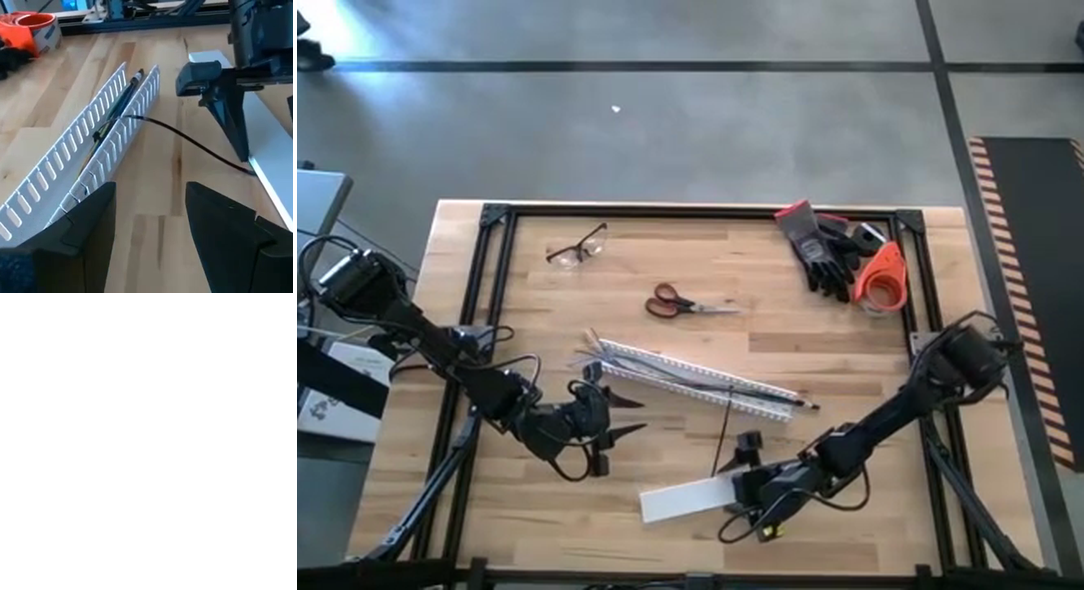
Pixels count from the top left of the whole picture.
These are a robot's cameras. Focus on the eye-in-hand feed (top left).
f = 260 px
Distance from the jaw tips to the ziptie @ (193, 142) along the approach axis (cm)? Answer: approximately 18.9 cm
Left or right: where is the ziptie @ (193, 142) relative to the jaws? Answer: right
